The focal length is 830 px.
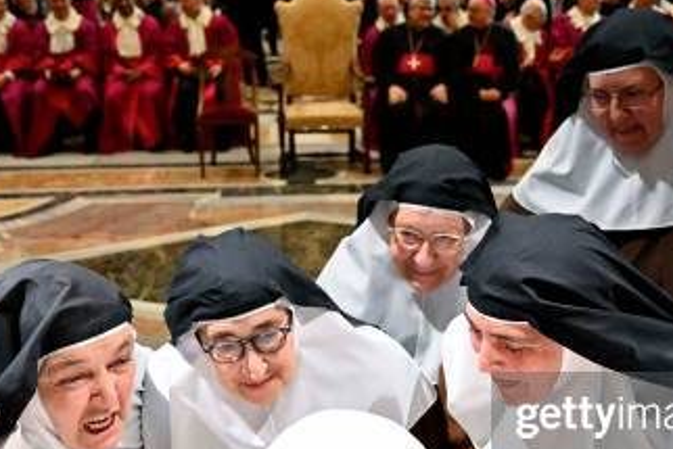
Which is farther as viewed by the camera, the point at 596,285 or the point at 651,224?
the point at 651,224

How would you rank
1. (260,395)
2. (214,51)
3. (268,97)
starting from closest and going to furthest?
(260,395)
(214,51)
(268,97)

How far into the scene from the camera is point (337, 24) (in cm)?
864

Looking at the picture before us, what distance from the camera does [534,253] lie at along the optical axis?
1702 millimetres

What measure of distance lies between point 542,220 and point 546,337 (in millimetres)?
307

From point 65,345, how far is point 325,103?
22.2 feet

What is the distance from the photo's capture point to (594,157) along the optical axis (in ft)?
9.12

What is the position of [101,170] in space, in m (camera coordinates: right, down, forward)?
(-2.27, -0.51, 8.20)

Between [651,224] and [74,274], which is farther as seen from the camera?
[651,224]

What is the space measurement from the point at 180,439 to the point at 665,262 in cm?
160

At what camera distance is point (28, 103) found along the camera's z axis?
865 centimetres

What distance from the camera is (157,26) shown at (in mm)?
8892

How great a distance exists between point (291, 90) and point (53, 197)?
2761 mm

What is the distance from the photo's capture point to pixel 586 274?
1653 millimetres

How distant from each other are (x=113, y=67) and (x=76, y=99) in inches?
19.9

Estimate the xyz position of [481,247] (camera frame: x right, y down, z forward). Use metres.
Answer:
(0.34, 0.06, 1.95)

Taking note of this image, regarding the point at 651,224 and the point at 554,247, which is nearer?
the point at 554,247

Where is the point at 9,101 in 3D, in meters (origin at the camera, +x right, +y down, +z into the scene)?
(-3.24, -1.21, 8.52)

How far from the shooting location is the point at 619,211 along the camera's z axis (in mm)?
2647

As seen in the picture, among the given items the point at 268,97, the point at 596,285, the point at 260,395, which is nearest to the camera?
the point at 596,285

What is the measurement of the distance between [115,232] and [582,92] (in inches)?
176

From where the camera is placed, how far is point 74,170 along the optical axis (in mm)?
8198

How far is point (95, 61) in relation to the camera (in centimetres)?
882
